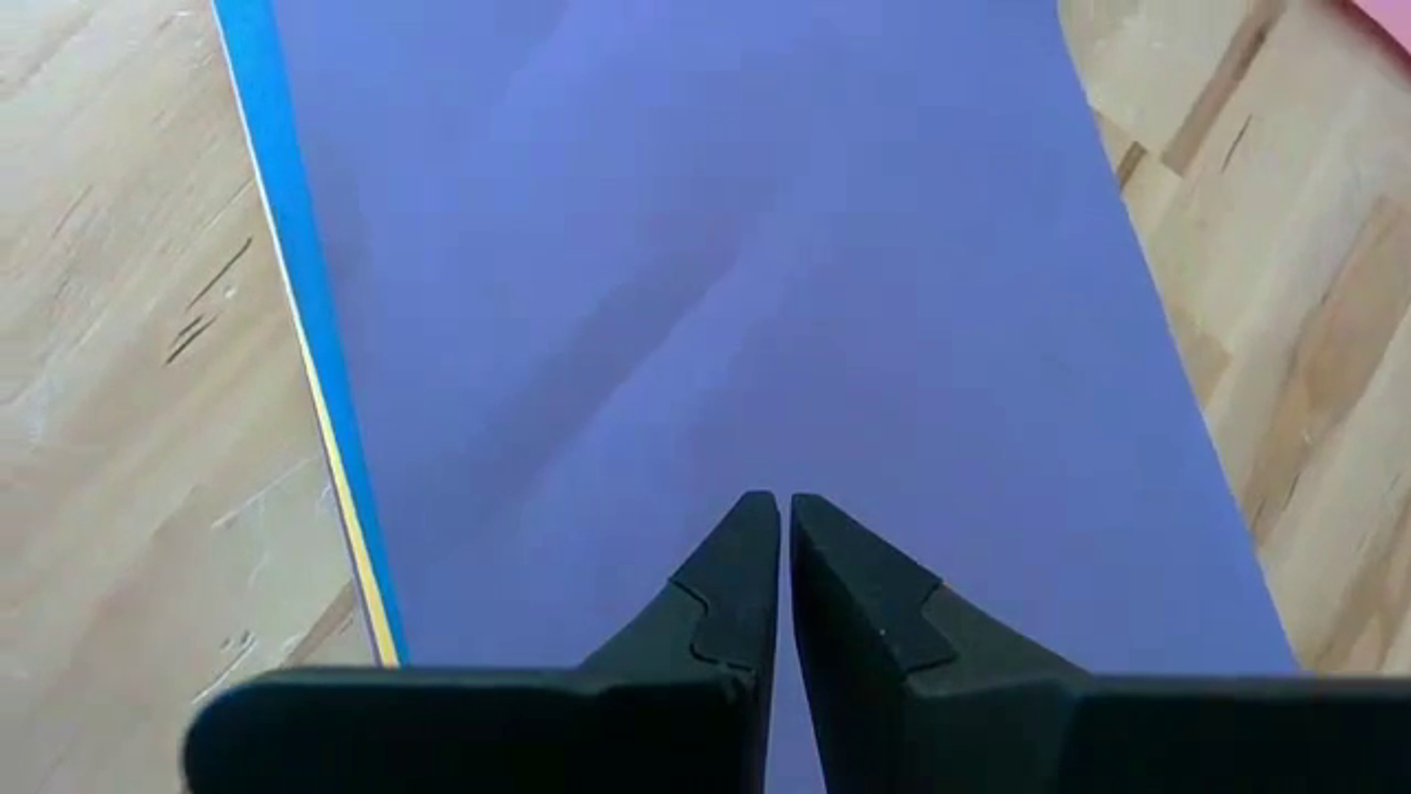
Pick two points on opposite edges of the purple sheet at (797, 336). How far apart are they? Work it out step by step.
Physical size ≈ 24.0 cm
Opposite edges: (342, 336), (1167, 336)
Size in pixels = 1167 − 342 = 825 px
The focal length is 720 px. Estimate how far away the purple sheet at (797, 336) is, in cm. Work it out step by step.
Distance = focal length × physical size ÷ size in pixels = 720 × 24.0 ÷ 825 = 20.9 cm
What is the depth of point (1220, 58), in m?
0.243
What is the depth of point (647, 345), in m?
0.195
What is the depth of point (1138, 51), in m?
0.238
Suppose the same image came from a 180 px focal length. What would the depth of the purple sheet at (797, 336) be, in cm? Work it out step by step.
Distance = focal length × physical size ÷ size in pixels = 180 × 24.0 ÷ 825 = 5.2 cm
